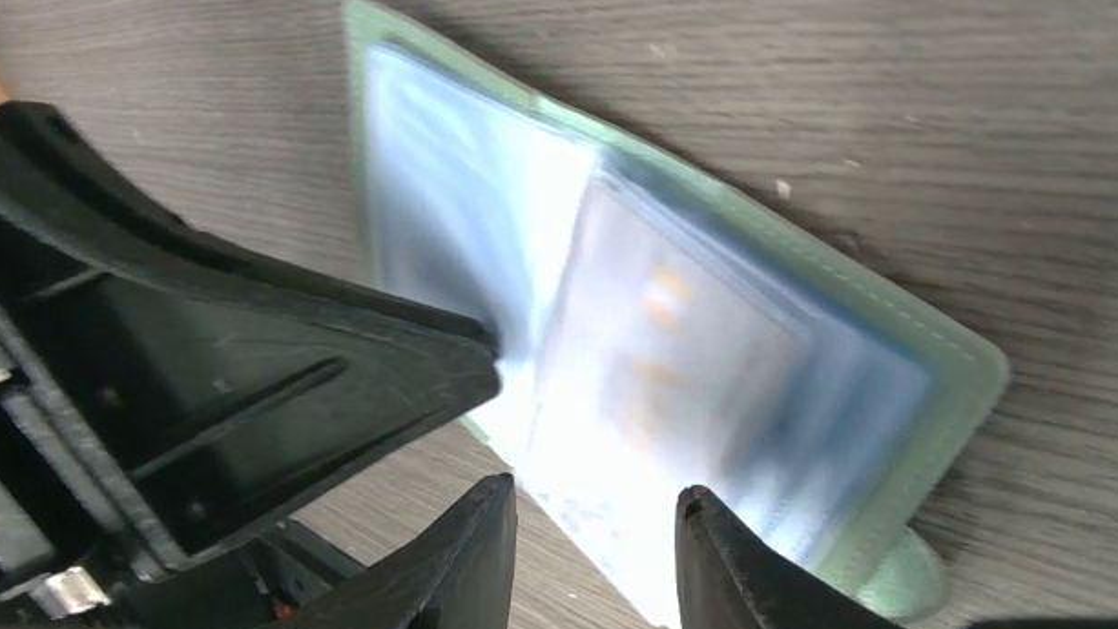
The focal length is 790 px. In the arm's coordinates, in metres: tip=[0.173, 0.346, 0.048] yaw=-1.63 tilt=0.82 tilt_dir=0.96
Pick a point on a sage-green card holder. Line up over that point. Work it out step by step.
Sage-green card holder: pixel (723, 361)
Spot straight below the gripper: (667, 452)
Offset right in the image ≈ 0.012 m
Offset up in the image ≈ 0.025 m
Image right, in the arm's axes = (cos(yaw), sin(yaw)) = (cos(-1.63), sin(-1.63)) = (-0.059, -0.998)
Image up, in the arm's axes = (-sin(yaw), cos(yaw)) = (0.998, -0.059)
Move = offset right × image right + offset up × image up = 0.012 × (-0.059, -0.998) + 0.025 × (0.998, -0.059) = (0.024, -0.013) m
New position = tip + move = (0.173, 0.346) + (0.024, -0.013) = (0.197, 0.333) m
Distance to move = √(0.024² + (-0.013)²) = 0.027 m
Lined up before moving (within 0.02 m)? 0.027 ≥ 0.02, so no
